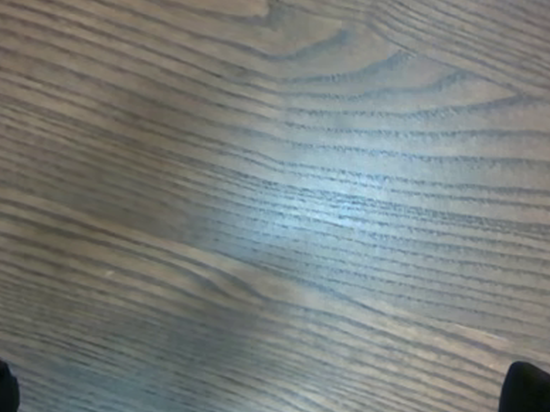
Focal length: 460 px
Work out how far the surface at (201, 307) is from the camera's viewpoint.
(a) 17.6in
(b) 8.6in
b
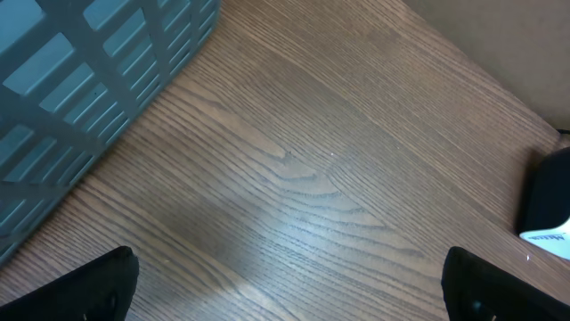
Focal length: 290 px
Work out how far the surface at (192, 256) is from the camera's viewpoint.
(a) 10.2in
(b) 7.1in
a
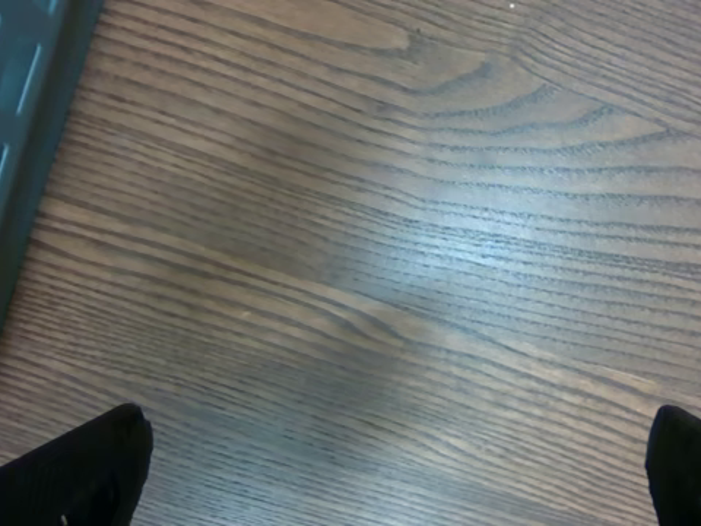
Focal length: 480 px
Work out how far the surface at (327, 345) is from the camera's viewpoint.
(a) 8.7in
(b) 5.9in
a
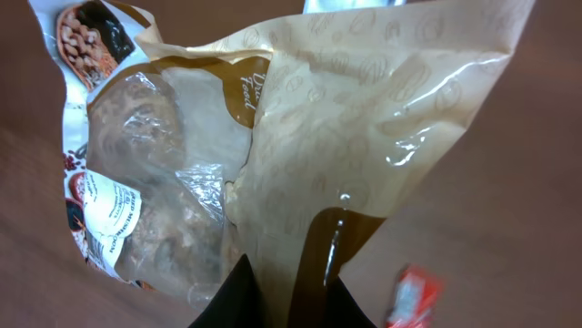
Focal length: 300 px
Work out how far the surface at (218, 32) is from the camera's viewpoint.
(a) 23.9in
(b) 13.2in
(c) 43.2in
b
